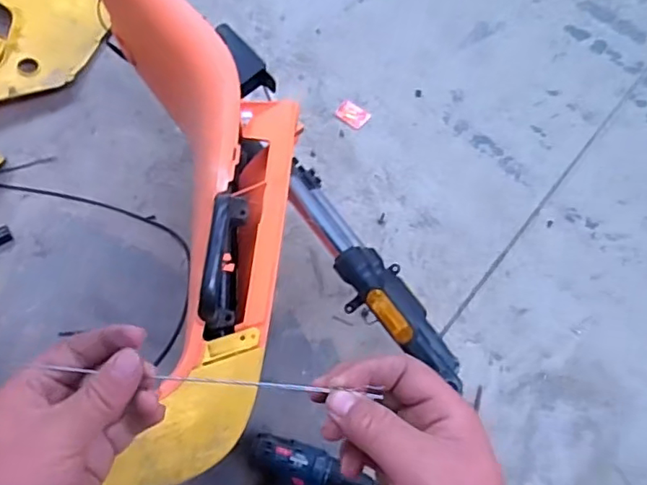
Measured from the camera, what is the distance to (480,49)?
1317mm

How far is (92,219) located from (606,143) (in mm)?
1063

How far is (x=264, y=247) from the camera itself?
64.6cm

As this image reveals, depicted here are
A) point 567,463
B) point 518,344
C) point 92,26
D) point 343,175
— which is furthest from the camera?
point 92,26

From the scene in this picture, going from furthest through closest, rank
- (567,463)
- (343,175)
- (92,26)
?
(92,26) → (343,175) → (567,463)

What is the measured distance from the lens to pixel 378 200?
3.579ft

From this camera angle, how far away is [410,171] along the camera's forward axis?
113.3 cm

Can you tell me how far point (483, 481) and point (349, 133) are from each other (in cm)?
97.4

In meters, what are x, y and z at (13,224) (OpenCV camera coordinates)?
(-0.574, -0.033, 1.004)

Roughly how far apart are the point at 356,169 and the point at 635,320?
0.576 meters

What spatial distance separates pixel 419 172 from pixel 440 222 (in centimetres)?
12.3

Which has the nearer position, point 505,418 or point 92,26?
point 505,418

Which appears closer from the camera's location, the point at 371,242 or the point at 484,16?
the point at 371,242

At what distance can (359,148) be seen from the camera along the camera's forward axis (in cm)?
116.3

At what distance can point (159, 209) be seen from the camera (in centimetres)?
105.9

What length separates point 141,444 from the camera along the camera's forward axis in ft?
1.850

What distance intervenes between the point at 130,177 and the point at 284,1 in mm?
614

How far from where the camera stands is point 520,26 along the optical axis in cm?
135.9

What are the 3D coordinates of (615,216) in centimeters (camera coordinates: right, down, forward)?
(57.8, -5.1, 114.3)

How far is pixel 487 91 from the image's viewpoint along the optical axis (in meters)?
1.254

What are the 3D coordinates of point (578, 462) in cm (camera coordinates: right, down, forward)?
(39.1, 33.9, 88.2)

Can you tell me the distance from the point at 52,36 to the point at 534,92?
109.2 cm
